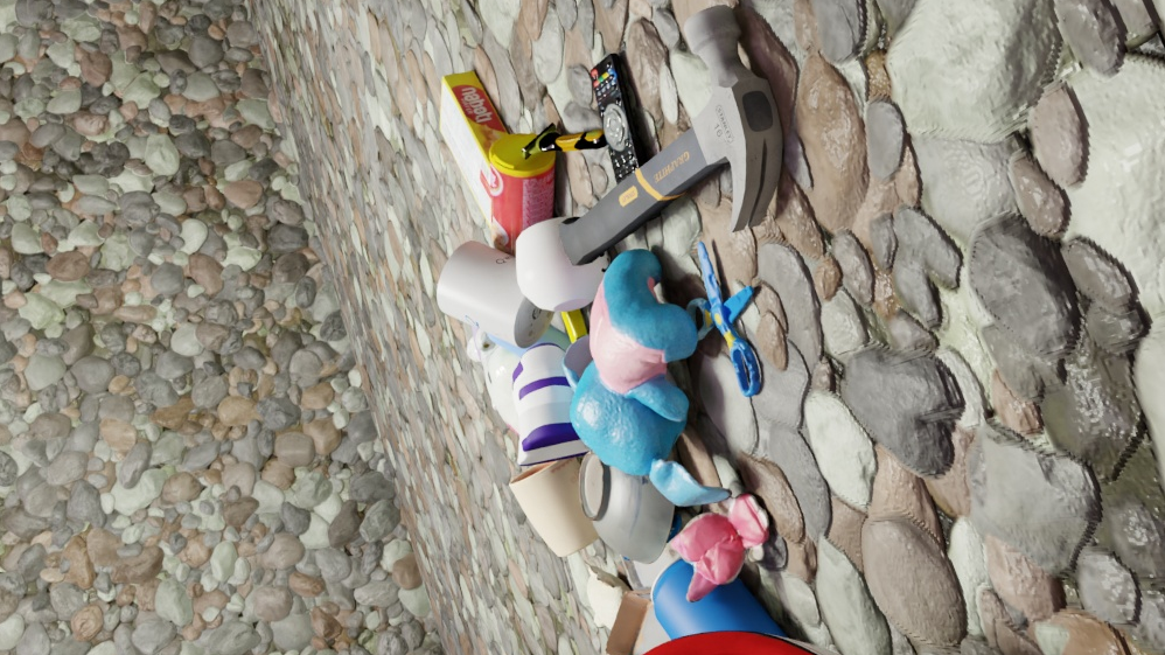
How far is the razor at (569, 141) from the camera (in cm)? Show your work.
Edge pixels: (522, 148), (605, 136)
True span across the line of sight ≈ 7.9 cm
Span in the image = √((605 - 522)² + (148 - 136)²) = 84 px
Focal length ≈ 1070 px
Distance = focal length · true span / span in the image = 1070 · 7.9 / 84 = 100.6 cm
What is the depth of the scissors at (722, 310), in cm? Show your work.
Edge pixels: (699, 241), (751, 397)
True span across the line of sight ≈ 12.8 cm
Span in the image = √((751 - 699)² + (397 - 241)²) = 164 px
Distance = focal length · true span / span in the image = 1070 · 12.8 / 164 = 83.5 cm
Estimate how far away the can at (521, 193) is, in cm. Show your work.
Edge pixels: (501, 135), (511, 250)
True span across the line of sight ≈ 12.0 cm
Span in the image = √((511 - 501)² + (250 - 135)²) = 115 px
Distance = focal length · true span / span in the image = 1070 · 12.0 / 115 = 111.7 cm
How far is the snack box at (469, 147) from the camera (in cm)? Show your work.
Edge pixels: (448, 75), (491, 228)
True span across the line of sight ≈ 18.4 cm
Span in the image = √((491 - 448)² + (228 - 75)²) = 159 px
Distance = focal length · true span / span in the image = 1070 · 18.4 / 159 = 123.8 cm
